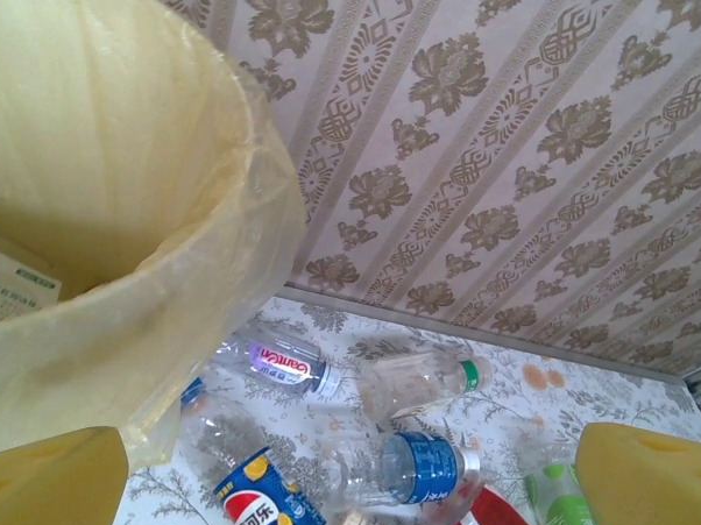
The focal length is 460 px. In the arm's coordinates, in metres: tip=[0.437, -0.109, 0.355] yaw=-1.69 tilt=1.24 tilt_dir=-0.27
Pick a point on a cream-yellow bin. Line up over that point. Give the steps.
Cream-yellow bin: at (129, 160)
Going straight down, the gripper lands: below the image
Error right in the image: about -0.110 m
Error up in the image: about 0.248 m
Image right, in the arm's axes = (cos(yaw), sin(yaw)) = (cos(-1.69), sin(-1.69)) = (-0.119, -0.993)
Image up, in the arm's axes = (-sin(yaw), cos(yaw)) = (0.993, -0.119)
Move = error right * image right + error up * image up = -0.110 * (-0.119, -0.993) + 0.248 * (0.993, -0.119) = (0.259, 0.080) m
Target = tip + move = (0.437, -0.109) + (0.259, 0.080) = (0.696, -0.029) m
Length of the move = sqrt(0.259^2 + 0.080^2) = 0.271 m
Already lined up (within 0.02 m)? 0.271 >= 0.02, so no
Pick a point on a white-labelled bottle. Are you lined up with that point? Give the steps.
White-labelled bottle: at (401, 384)
Going straight down, the gripper lands: below the image
Error right in the image: about 0.172 m
Error up in the image: about 0.195 m
Image right, in the arm's axes = (cos(yaw), sin(yaw)) = (cos(-1.69), sin(-1.69)) = (-0.119, -0.993)
Image up, in the arm's axes = (-sin(yaw), cos(yaw)) = (0.993, -0.119)
Move = error right * image right + error up * image up = 0.172 * (-0.119, -0.993) + 0.195 * (0.993, -0.119) = (0.173, -0.194) m
Target = tip + move = (0.437, -0.109) + (0.173, -0.194) = (0.610, -0.303) m
Length of the move = sqrt(0.173^2 + (-0.194)^2) = 0.260 m
Lined up (within 0.02 m)? 0.260 >= 0.02, so no
